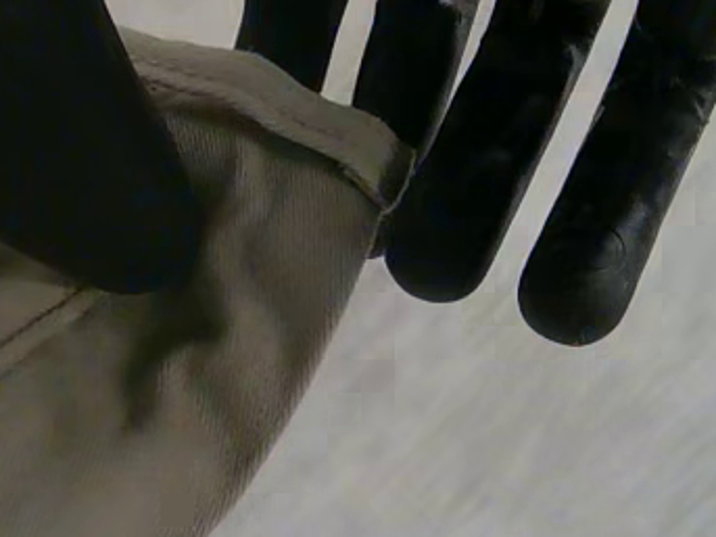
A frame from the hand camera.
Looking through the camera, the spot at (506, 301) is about twenty-eight inches away.
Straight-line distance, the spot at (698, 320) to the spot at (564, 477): seven inches.
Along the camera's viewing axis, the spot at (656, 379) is twenty-seven inches out.
